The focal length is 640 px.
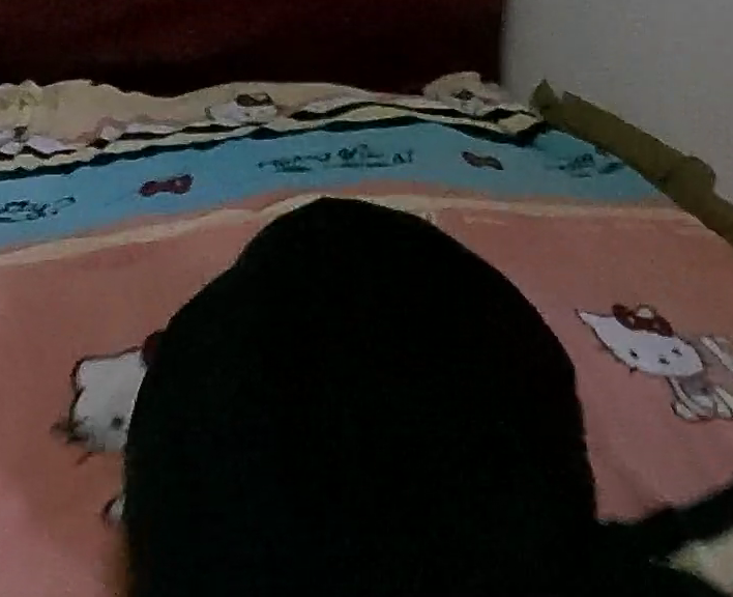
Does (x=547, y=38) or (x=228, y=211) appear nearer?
(x=228, y=211)

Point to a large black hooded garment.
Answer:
[350,499]

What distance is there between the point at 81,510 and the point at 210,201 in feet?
1.784

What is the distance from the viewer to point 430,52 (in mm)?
1496

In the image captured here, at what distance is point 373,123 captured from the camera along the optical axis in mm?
1164

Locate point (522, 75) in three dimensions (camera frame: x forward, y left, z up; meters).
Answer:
(1.575, -0.432, 0.593)

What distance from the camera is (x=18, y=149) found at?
3.094 ft

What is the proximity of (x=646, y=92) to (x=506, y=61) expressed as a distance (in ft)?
1.634

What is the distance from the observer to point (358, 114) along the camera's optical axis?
46.92 inches

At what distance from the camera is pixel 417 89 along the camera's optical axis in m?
1.514

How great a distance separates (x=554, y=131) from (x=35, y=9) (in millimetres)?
1059

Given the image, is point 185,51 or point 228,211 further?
point 185,51

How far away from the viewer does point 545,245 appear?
862 mm

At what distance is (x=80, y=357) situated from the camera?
1.592 feet

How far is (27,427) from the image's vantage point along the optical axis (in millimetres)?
399

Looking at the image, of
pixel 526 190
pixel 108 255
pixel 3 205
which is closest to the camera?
pixel 108 255

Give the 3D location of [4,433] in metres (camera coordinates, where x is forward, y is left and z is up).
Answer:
(0.389, 0.253, -0.088)

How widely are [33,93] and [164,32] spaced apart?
11.87 inches
